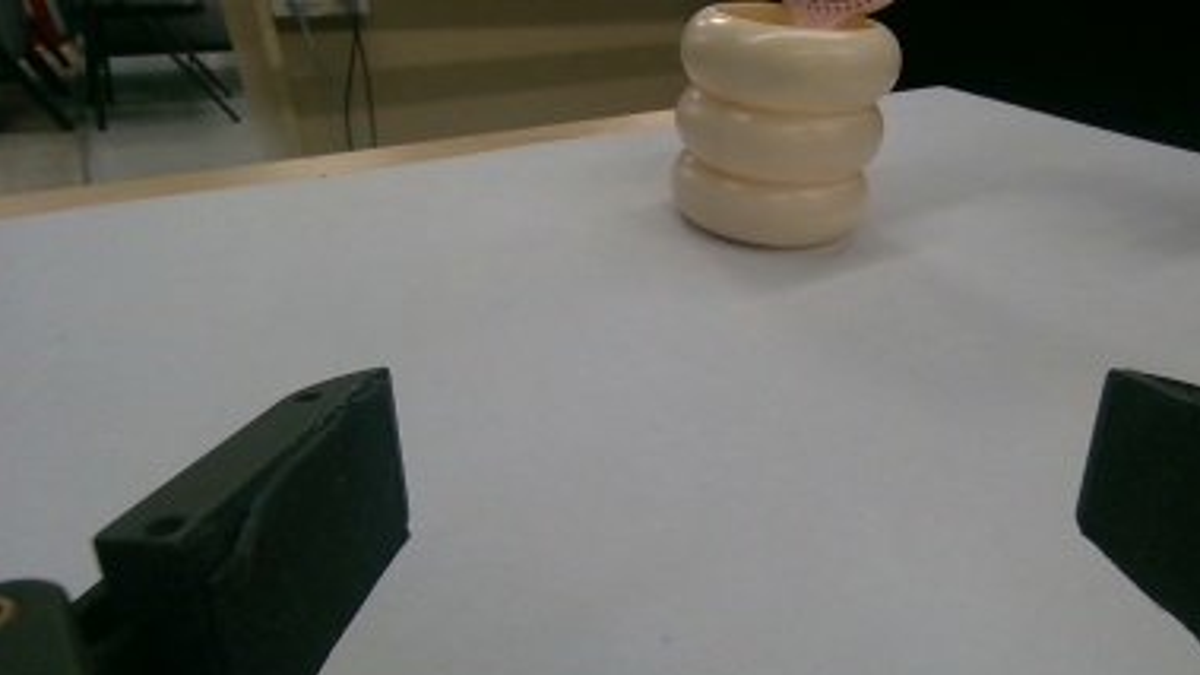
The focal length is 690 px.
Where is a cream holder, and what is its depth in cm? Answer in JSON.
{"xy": [777, 106], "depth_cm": 30.0}
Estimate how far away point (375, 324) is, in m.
0.261
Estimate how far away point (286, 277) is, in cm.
28.7
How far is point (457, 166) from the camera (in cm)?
40.7
